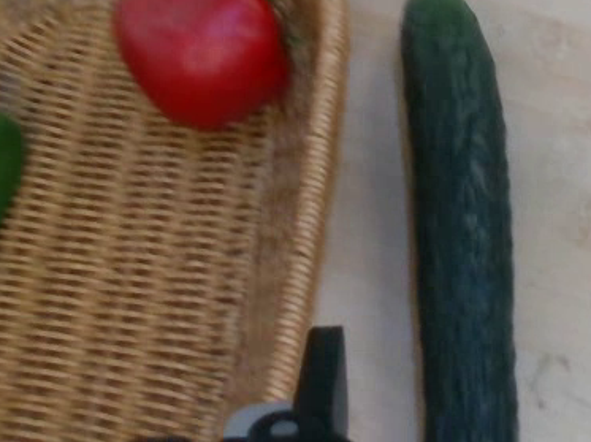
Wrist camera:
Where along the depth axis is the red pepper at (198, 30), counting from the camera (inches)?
14.6 inches

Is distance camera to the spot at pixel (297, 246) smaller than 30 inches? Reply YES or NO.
YES

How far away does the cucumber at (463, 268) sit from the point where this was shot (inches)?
13.5 inches

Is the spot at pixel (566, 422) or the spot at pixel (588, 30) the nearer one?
the spot at pixel (566, 422)

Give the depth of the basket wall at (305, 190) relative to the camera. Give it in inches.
12.9 inches

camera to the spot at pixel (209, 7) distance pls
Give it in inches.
14.7 inches

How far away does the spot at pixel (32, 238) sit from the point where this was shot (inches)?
17.0 inches

